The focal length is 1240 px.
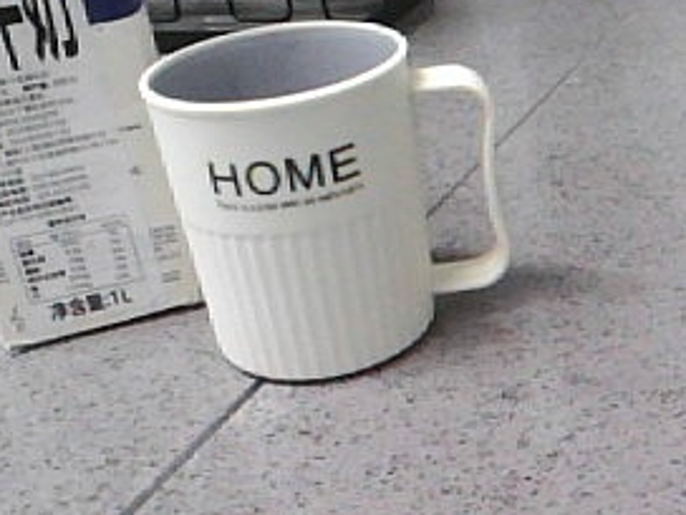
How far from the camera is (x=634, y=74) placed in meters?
0.62

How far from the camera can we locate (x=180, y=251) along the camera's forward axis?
1.485ft

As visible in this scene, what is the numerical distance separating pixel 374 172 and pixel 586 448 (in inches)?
4.06

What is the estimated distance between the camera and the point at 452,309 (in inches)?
17.03

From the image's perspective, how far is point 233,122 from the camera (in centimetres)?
35.9

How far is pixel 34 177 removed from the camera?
431 millimetres

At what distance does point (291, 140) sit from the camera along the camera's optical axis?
0.36 meters

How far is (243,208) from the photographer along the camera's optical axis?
0.37m

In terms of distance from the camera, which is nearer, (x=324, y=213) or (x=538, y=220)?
(x=324, y=213)

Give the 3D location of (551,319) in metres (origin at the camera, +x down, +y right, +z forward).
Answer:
(0.021, 0.070, 0.413)

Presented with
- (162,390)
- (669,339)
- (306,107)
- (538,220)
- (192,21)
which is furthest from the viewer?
(192,21)

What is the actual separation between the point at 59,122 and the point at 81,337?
80 mm

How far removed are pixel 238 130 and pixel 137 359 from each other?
112mm

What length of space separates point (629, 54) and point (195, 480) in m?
0.39

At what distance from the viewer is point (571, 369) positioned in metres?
0.38

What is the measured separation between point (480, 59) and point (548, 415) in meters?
0.36

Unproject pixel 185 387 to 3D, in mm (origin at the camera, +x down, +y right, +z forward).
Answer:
(43, -51, 414)

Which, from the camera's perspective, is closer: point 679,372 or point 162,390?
point 679,372

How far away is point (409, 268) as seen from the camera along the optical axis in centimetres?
39.9

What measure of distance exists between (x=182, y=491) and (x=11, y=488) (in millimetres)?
54

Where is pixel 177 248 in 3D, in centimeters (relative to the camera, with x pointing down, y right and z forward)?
(-0.3, -5.8, 45.2)

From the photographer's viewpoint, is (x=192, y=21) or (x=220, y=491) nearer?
(x=220, y=491)

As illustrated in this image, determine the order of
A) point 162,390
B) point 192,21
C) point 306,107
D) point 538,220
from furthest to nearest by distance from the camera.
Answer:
point 192,21, point 538,220, point 162,390, point 306,107
